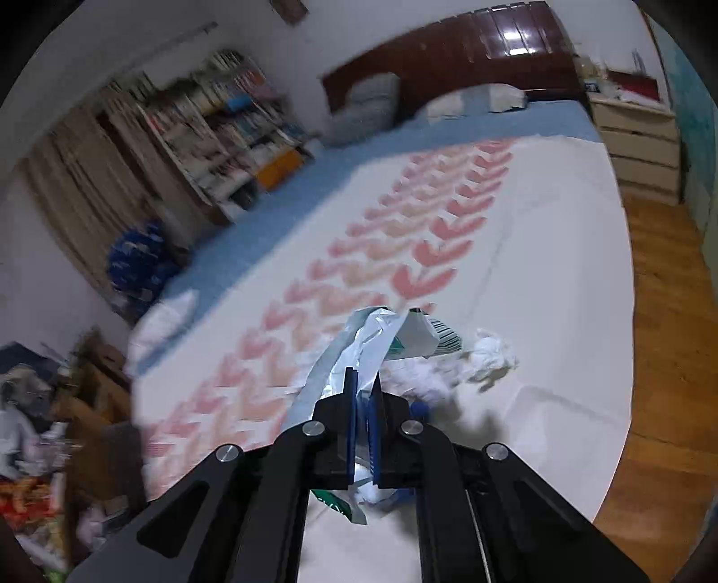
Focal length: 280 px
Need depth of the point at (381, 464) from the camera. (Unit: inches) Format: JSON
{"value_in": 2.7}
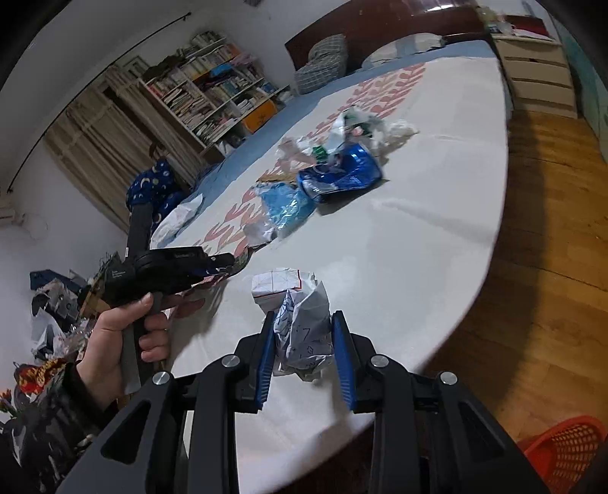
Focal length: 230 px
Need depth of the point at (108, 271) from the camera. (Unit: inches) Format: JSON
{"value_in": 6.7}
